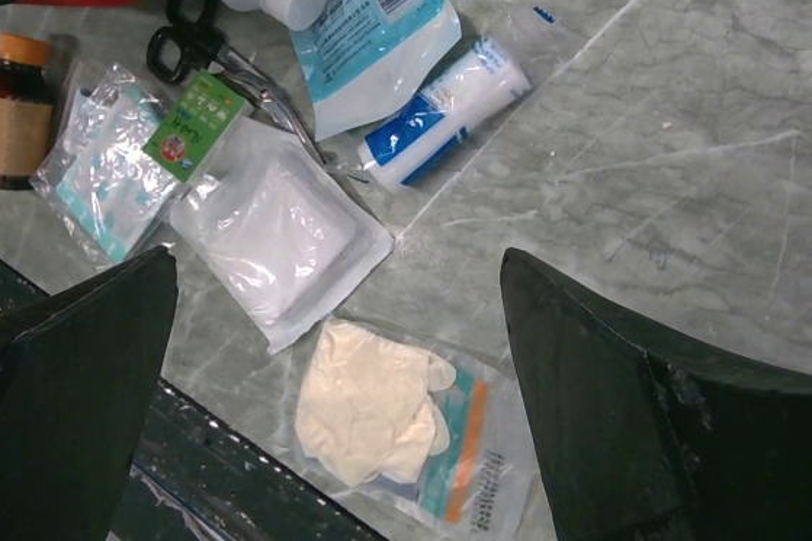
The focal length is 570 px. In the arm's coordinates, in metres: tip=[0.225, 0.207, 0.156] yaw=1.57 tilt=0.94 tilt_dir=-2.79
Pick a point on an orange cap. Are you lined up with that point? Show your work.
Orange cap: at (19, 50)
Going straight down, the gripper lands at: (478, 221)
Gap right in the picture ≈ -0.287 m
Gap up in the picture ≈ 0.104 m
Picture right, in the arm's axes = (cos(yaw), sin(yaw)) = (cos(1.57), sin(1.57)) = (0.001, 1.000)
Picture up, in the arm's axes = (-sin(yaw), cos(yaw)) = (-1.000, 0.001)
Move = gap right * picture right + gap up * picture up = -0.287 * (0.001, 1.000) + 0.104 * (-1.000, 0.001) = (-0.104, -0.287) m
Target = tip + move = (0.225, 0.207) + (-0.104, -0.287) = (0.121, -0.080) m
Length of the move = sqrt((-0.104)^2 + (-0.287)^2) = 0.305 m
Lined up (within 0.02 m)? 0.305 >= 0.02, so no
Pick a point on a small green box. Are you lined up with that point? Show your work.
Small green box: at (180, 144)
Going straight down, the gripper lands at: (478, 221)
Gap right in the picture ≈ -0.158 m
Gap up in the picture ≈ 0.040 m
Picture right, in the arm's axes = (cos(yaw), sin(yaw)) = (cos(1.57), sin(1.57)) = (0.001, 1.000)
Picture up, in the arm's axes = (-sin(yaw), cos(yaw)) = (-1.000, 0.001)
Move = gap right * picture right + gap up * picture up = -0.158 * (0.001, 1.000) + 0.040 * (-1.000, 0.001) = (-0.040, -0.158) m
Target = tip + move = (0.225, 0.207) + (-0.040, -0.158) = (0.185, 0.049) m
Length of the move = sqrt((-0.040)^2 + (-0.158)^2) = 0.163 m
Lined up (within 0.02 m)? 0.163 >= 0.02, so no
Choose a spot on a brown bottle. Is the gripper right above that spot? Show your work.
Brown bottle: at (13, 96)
Going straight down, the gripper lands at: (478, 221)
Gap right in the picture ≈ -0.287 m
Gap up in the picture ≈ 0.074 m
Picture right, in the arm's axes = (cos(yaw), sin(yaw)) = (cos(1.57), sin(1.57)) = (0.001, 1.000)
Picture up, in the arm's axes = (-sin(yaw), cos(yaw)) = (-1.000, 0.001)
Move = gap right * picture right + gap up * picture up = -0.287 * (0.001, 1.000) + 0.074 * (-1.000, 0.001) = (-0.074, -0.287) m
Target = tip + move = (0.225, 0.207) + (-0.074, -0.287) = (0.151, -0.080) m
Length of the move = sqrt((-0.074)^2 + (-0.287)^2) = 0.296 m
Lined up (within 0.02 m)? 0.296 >= 0.02, so no
